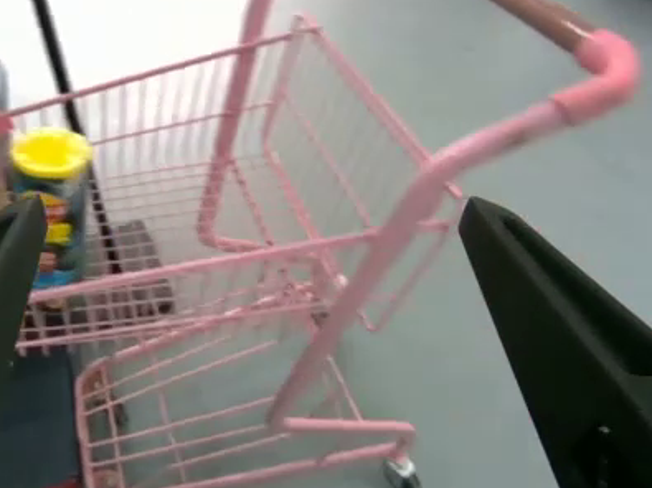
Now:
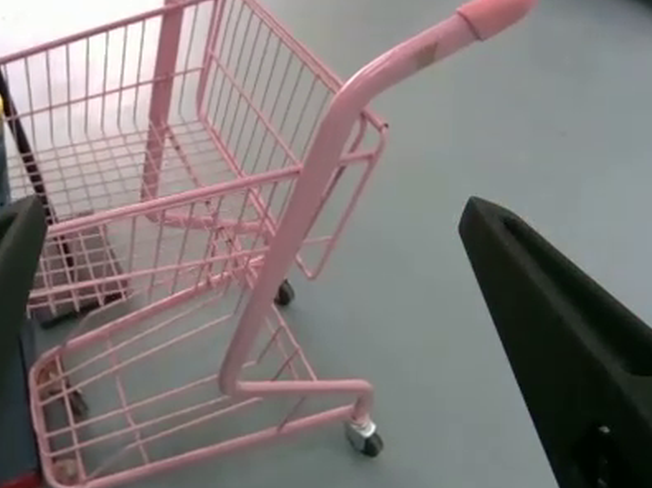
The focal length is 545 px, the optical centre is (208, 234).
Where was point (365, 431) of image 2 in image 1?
[403, 470]
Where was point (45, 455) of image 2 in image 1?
[87, 465]
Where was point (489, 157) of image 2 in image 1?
[550, 193]
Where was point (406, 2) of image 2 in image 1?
[471, 24]
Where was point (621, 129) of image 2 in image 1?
out of view
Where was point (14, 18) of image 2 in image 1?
[76, 22]
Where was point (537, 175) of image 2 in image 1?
[600, 216]
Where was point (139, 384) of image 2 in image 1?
[180, 402]
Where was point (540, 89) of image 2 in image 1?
[609, 124]
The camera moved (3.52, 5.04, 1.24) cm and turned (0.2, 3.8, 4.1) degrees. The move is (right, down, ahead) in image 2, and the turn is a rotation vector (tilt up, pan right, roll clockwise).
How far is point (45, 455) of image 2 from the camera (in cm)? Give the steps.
In image 1: (87, 465)
Lens distortion: small
With the camera's turn undone = (87, 465) rotated by (-0.2, -3.8, -4.1) degrees = (66, 481)
Parallax in y = 481 - 455 = 26 px
Pixels from centre = 481 - 234 = 247 px
Depth = (focal length · move down - pixels from centre · move ahead) / parallax = (545 · 5.04 - 247 · 1.24) / 26 = (2746.8 - 306.28) / 26 = 2440.52 / 26 = 93.9 cm
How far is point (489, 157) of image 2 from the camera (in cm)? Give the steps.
In image 1: (550, 193)
Lens distortion: small
With the camera's turn undone = (550, 193) rotated by (-0.2, -3.8, -4.1) degrees = (498, 174)
Parallax in y = 174 - 157 = 17 px
Pixels from centre = 174 - 234 = -60 px
Depth = (focal length · move down - pixels from centre · move ahead) / parallax = (545 · 5.04 - (-60) · 1.24) / 17 = (2746.8 - (-74.4)) / 17 = 2821.2 / 17 = 166.0 cm
